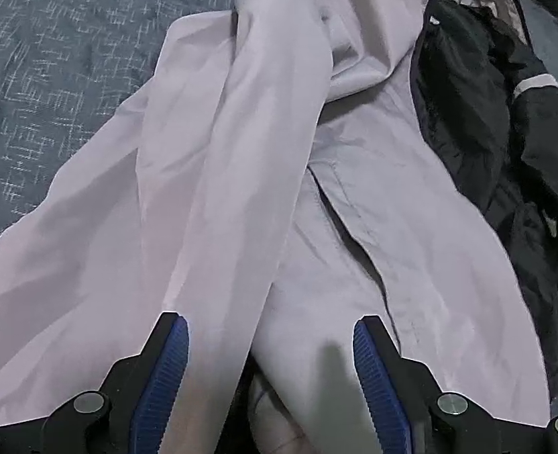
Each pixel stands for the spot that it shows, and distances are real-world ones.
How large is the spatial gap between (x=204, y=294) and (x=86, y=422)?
0.249 feet

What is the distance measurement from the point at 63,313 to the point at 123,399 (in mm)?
105

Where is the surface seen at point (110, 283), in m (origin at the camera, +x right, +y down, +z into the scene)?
(-0.077, 0.026, 0.180)

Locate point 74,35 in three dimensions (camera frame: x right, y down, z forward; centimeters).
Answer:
(-14.2, -13.3, 24.4)

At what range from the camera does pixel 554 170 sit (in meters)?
0.338

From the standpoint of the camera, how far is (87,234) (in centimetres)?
18.3

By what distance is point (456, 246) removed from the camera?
237 mm

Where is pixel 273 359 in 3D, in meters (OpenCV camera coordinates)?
(-0.002, 0.050, 0.152)

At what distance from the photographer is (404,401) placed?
8.2 cm

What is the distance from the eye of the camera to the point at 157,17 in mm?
278

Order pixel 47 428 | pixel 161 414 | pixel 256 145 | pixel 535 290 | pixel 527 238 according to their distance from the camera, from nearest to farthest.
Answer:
1. pixel 47 428
2. pixel 161 414
3. pixel 256 145
4. pixel 535 290
5. pixel 527 238

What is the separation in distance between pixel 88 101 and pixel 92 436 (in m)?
0.214

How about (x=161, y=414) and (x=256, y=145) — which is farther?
(x=256, y=145)

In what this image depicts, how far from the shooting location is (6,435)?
68mm

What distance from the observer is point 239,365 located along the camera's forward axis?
5.72 inches

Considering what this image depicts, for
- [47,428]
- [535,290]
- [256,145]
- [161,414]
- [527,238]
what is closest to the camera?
[47,428]

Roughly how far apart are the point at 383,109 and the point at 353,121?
35mm

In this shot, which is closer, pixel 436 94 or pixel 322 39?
pixel 322 39

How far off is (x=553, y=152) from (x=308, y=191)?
11.77 inches

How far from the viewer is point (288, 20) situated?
0.218 m

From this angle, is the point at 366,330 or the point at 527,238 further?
the point at 527,238

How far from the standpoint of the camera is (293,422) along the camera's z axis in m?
0.144
